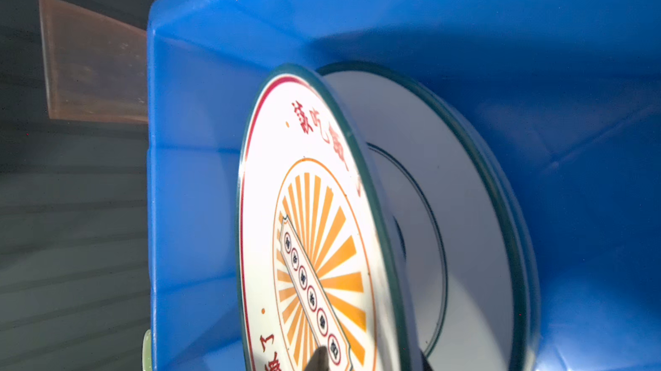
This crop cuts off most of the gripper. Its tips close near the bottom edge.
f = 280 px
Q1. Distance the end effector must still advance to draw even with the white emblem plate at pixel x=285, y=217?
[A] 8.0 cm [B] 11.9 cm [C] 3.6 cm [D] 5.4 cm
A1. [A]

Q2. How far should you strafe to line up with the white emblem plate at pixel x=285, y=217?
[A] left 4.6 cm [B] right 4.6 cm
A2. [A]

